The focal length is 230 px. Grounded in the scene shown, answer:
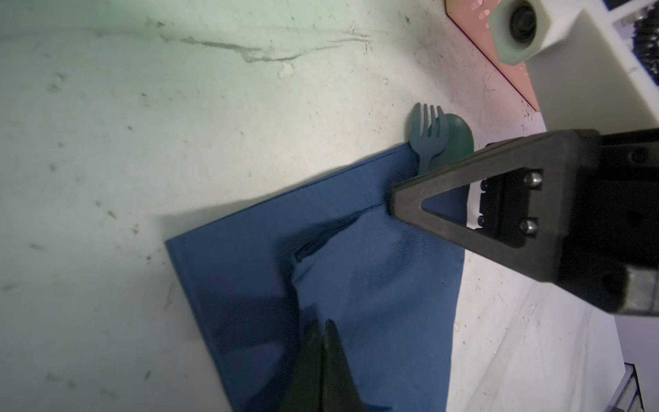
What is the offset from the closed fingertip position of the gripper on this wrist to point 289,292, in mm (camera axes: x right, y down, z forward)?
(-13, -16, 3)

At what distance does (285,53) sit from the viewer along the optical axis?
0.382 ft

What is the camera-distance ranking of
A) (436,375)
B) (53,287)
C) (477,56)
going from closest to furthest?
(53,287) < (436,375) < (477,56)

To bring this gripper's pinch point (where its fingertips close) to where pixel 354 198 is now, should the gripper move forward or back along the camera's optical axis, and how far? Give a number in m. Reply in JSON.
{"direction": "forward", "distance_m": 0.030}

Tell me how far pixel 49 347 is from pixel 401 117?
18.6cm

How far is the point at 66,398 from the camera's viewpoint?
61 millimetres

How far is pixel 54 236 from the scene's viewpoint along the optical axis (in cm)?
6.4

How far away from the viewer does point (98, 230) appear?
6.9cm

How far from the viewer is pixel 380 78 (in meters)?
0.156

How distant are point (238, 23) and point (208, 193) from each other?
7.5 centimetres

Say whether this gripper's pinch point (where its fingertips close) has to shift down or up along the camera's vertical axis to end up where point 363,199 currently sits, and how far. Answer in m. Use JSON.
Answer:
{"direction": "up", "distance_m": 0.053}

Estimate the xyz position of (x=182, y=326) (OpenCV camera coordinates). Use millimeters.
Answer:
(-46, 38, 77)

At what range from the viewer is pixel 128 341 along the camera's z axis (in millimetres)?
69

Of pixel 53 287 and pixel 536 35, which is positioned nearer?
pixel 53 287

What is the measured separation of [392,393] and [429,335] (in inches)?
1.49

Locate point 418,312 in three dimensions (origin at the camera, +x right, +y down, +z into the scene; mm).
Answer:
(55, 59, 135)

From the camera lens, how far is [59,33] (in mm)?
71

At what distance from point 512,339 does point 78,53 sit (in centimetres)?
31.4

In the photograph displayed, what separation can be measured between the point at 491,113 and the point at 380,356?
0.271 m

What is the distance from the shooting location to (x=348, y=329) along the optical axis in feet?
0.358

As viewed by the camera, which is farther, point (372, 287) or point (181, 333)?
point (372, 287)

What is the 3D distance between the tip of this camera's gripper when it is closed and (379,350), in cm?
4.2

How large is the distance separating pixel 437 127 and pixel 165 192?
0.561ft

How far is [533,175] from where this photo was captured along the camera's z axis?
0.107 m

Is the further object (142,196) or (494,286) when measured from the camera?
(494,286)

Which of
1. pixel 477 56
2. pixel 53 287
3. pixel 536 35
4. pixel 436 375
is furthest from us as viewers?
pixel 477 56

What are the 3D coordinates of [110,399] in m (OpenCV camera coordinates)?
(-0.060, 0.052, 0.065)
